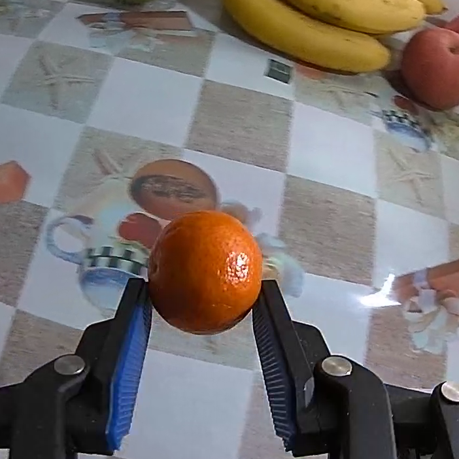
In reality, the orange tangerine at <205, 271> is 31mm wide.
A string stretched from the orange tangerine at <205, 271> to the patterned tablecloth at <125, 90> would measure 195mm.
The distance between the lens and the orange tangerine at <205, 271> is 101mm.
